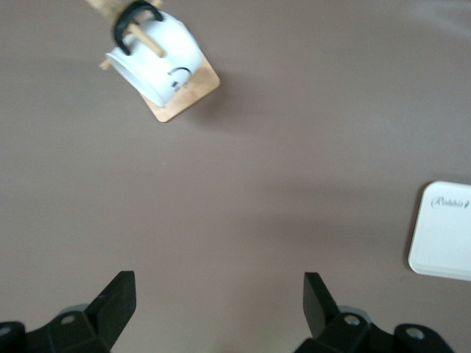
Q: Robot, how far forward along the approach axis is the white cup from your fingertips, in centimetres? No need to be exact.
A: 19 cm.
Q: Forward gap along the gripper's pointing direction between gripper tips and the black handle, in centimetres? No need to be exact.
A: 16 cm.
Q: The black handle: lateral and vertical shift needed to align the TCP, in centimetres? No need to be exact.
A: Left by 12 cm; up by 22 cm.
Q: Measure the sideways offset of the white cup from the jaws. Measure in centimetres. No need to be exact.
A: Left by 9 cm.
